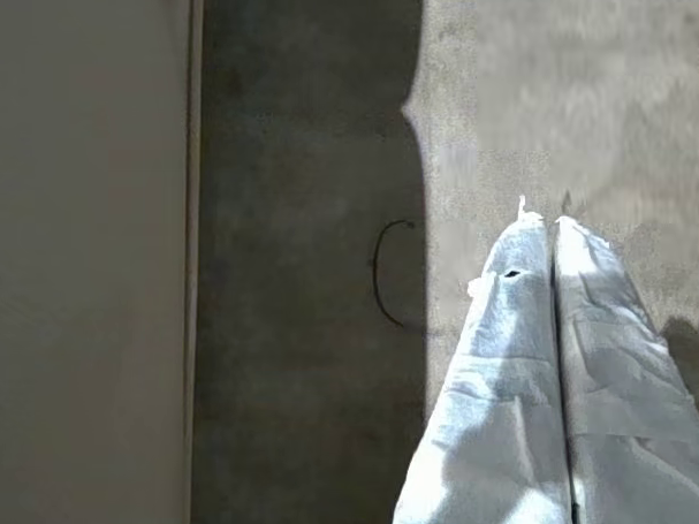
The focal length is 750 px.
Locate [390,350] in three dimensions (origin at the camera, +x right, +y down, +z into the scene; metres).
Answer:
(0.034, 0.070, 0.586)

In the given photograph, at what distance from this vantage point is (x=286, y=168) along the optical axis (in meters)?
0.601

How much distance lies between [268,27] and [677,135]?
0.330 m

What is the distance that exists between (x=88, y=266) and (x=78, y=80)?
0.073 metres

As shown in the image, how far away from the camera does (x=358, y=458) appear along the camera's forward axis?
58.9cm

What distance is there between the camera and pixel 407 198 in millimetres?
587

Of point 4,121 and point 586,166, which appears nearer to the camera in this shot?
point 4,121

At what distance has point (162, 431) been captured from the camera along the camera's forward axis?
40.0 cm

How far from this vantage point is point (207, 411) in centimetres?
60.3

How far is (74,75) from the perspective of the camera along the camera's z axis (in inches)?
12.23

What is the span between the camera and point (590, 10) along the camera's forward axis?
1.859ft

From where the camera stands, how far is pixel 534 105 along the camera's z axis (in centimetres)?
57.2

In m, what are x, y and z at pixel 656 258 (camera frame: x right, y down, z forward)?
(0.240, -0.003, 0.555)

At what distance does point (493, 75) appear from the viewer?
1.896ft

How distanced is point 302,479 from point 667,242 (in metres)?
0.341

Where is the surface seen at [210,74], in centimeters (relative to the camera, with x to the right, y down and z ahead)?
(-10.4, -14.5, 61.0)

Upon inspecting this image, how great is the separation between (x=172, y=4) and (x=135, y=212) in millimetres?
123

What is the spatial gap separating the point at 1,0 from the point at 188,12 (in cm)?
18.4

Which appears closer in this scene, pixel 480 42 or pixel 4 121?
pixel 4 121

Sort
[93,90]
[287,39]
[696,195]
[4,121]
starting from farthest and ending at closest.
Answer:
1. [287,39]
2. [696,195]
3. [93,90]
4. [4,121]

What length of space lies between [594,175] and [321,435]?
29.5 cm

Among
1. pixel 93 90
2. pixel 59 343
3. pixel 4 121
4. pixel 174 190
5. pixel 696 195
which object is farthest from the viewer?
pixel 696 195

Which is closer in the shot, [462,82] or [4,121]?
[4,121]
